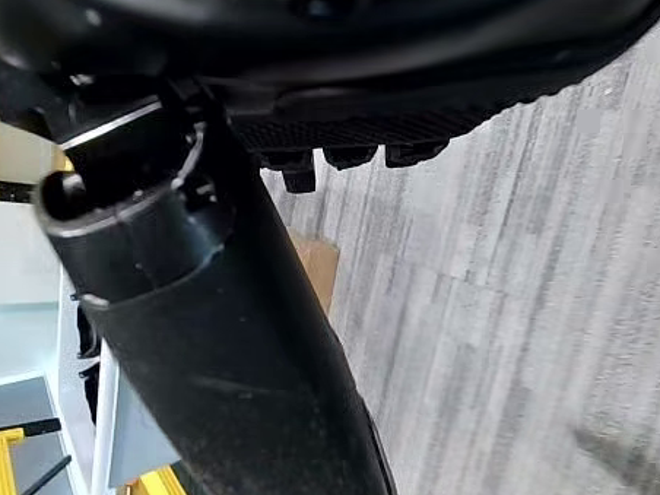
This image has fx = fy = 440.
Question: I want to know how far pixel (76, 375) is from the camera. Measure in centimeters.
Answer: Depth: 95.0 cm.

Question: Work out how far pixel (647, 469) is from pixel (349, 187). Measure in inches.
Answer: 25.3 in or so.

